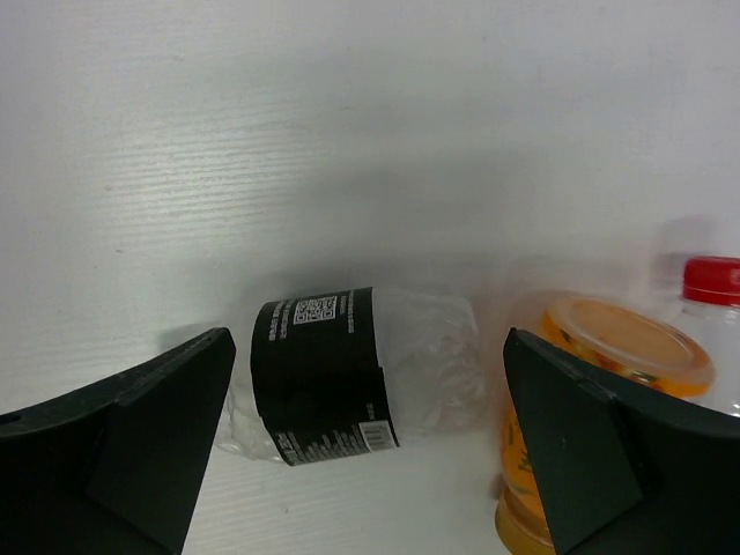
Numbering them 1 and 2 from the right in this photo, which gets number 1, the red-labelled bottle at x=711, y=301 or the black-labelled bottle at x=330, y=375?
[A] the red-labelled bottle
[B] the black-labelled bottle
A

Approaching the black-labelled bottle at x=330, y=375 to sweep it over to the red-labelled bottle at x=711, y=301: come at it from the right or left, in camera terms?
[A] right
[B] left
B

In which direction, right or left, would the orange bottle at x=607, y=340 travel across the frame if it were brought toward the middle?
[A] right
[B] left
B

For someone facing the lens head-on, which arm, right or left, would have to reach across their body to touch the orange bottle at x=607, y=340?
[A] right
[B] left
A

